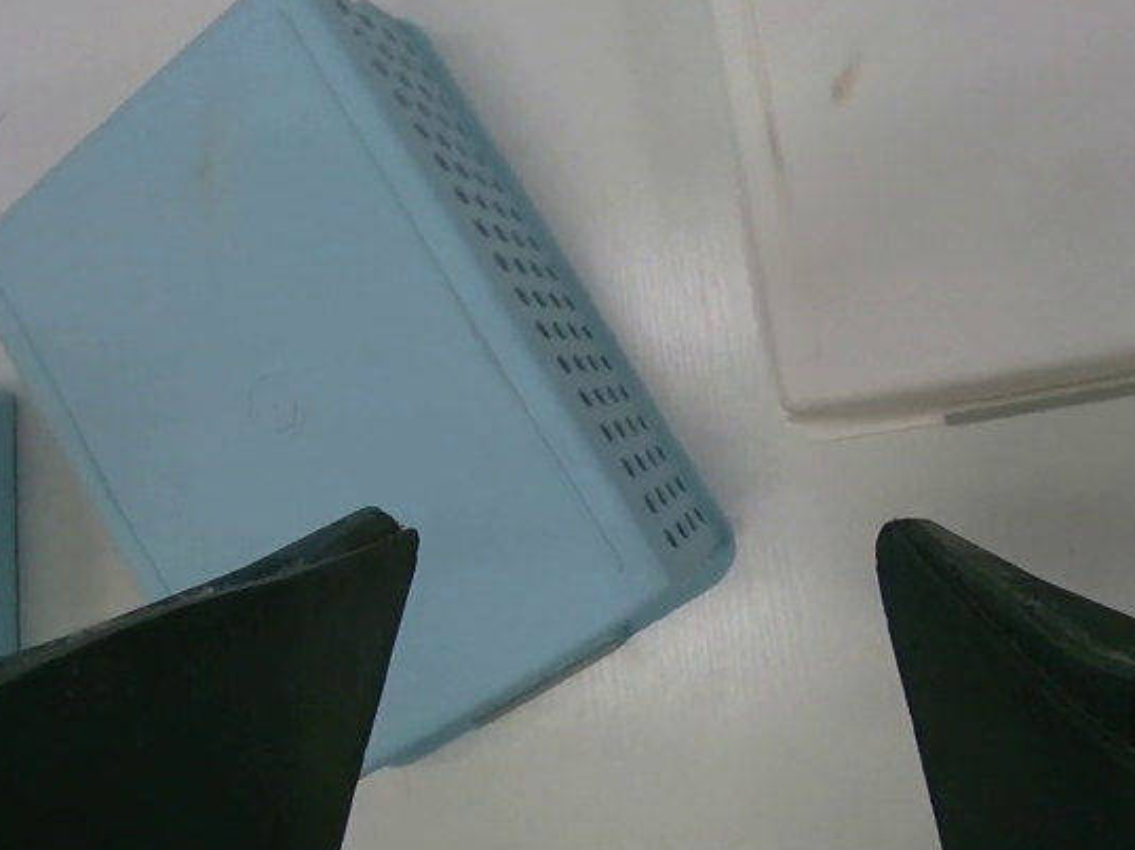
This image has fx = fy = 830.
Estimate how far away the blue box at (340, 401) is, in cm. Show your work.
Real span ≈ 26.6 cm
Opposite edges: (146, 84), (521, 698)
Span in pixels = √((521 − 146)² + (698 − 84)²) = 719 px
Distance = focal length × real span / span in pixels = 830 × 26.6 / 719 = 30.7 cm
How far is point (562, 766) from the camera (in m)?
0.38
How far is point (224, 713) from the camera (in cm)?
8.5
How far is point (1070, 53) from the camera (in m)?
0.24
